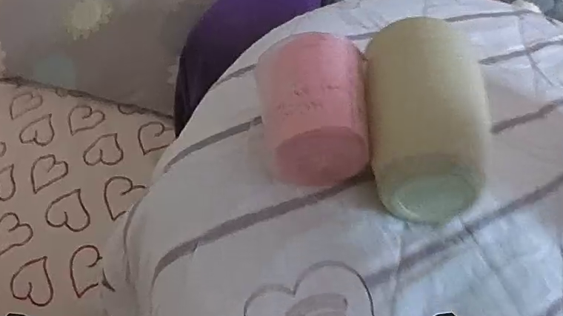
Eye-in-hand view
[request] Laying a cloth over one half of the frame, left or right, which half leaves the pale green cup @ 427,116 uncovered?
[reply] left
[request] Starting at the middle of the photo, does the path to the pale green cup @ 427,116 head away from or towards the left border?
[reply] away from
